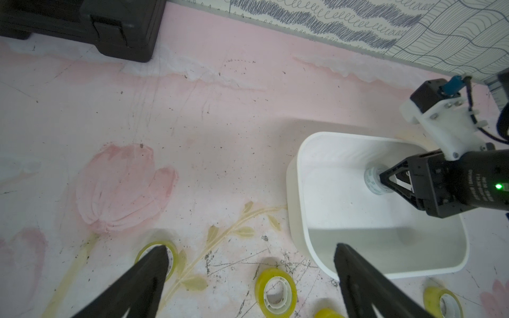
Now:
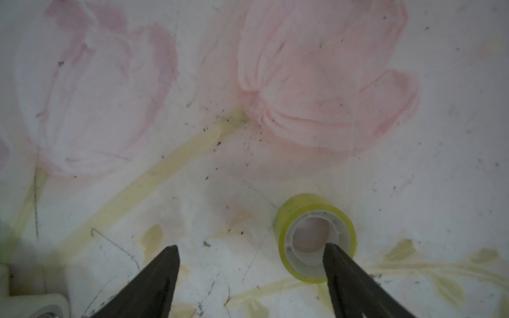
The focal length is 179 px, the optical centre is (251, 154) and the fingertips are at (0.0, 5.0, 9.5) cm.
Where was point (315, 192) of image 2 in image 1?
[153, 240]
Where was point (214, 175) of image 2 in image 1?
[93, 275]
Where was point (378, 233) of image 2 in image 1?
[196, 234]
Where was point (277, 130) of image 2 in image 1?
[117, 228]
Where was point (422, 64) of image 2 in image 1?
[169, 160]
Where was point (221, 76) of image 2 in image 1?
[74, 226]
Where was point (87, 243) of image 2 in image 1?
out of view
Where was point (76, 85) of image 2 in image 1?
out of view
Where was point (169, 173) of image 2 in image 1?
[63, 296]
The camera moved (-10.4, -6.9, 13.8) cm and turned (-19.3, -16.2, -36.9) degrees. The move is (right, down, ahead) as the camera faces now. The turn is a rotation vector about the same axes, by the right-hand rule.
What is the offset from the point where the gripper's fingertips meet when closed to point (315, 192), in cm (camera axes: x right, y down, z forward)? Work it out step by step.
In image 1: (153, 240)
Lens distortion: small
Without the rotation = (153, 240) rotated by (19.3, 16.2, 36.9) degrees = (203, 124)
Disparity in x = 203 - 315 = -112 px
Pixels from centre = 203 - 251 = -48 px
Depth = (focal length × move right - pixels from centre × move ahead) / disparity = (179 × (-10.4) - (-48) × 13.8) / (-112) = (-1861.6 - (-662.4)) / (-112) = -1199.2 / (-112) = 10.7 cm
Right of the camera ≈ 3.8 cm
Down from the camera ≈ 2.1 cm
From the fingertips = (right, down, depth) - fingertips = (3.8, 2.1, 10.7) - (0.0, 5.0, 9.5) = (3.8, -2.9, 1.2) cm
Between the fingers? no
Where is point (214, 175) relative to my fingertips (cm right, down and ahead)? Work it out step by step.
In image 1: (93, 275)
Lens distortion: small, but non-square pixels can throw off triangulation
Depth ≈ 10.9 cm
Right of the camera = (x - centre x) × depth / focal length = (214 - 251) × 10.9 / 179 = -2.3 cm
Down from the camera = (y - centre y) × depth / focal length = (175 - 154) × 10.9 / 179 = 1.3 cm
From the fingertips = (right, down, depth) - fingertips = (-2.3, 1.3, 10.9) - (0.0, 5.0, 9.5) = (-2.3, -3.7, 1.4) cm
Between the fingers? no
